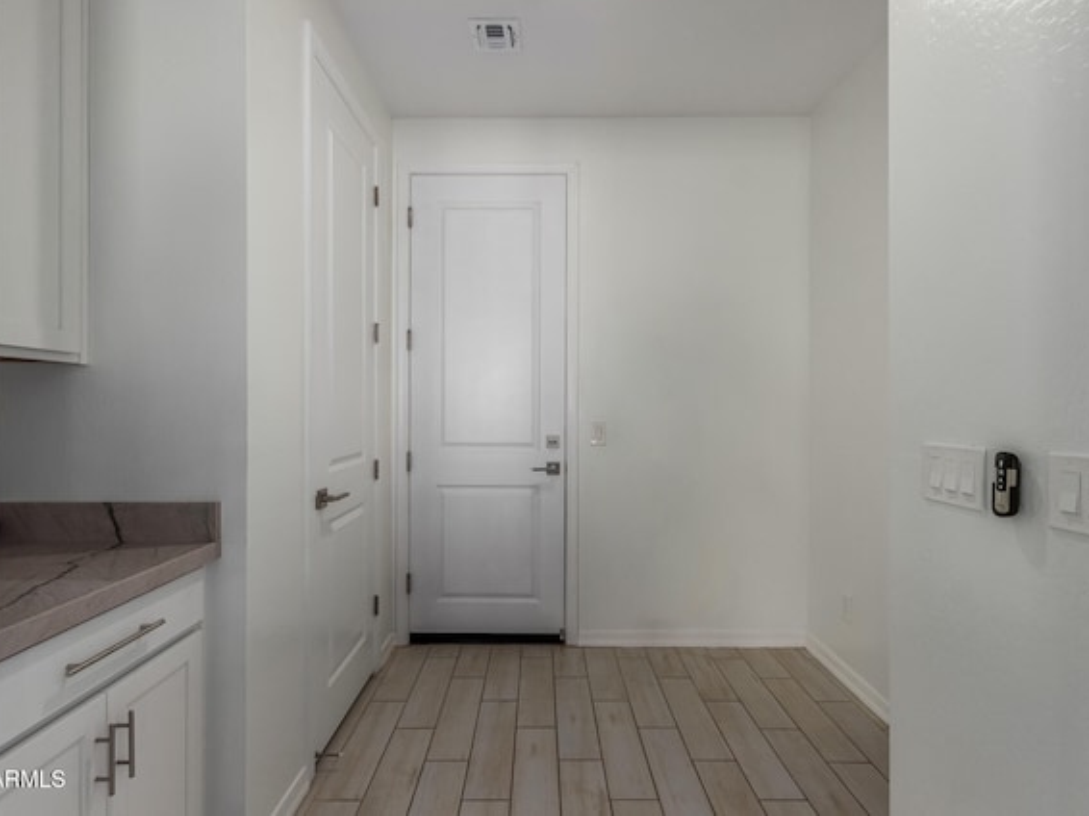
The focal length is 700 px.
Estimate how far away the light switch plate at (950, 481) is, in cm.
129.2
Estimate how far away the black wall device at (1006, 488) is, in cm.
115.5
